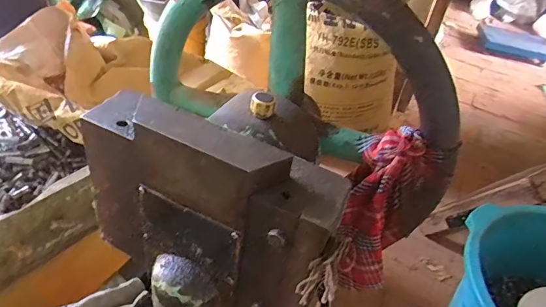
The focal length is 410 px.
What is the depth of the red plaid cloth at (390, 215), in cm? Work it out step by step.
Edge pixels: (434, 150), (343, 285)
Physical span ~ 16.8 cm
Span in the image = sqrt((434 - 343)**2 + (285 - 150)**2) = 163 px
Depth = focal length * physical span / span in the image = 410 * 16.8 / 163 = 42.3 cm
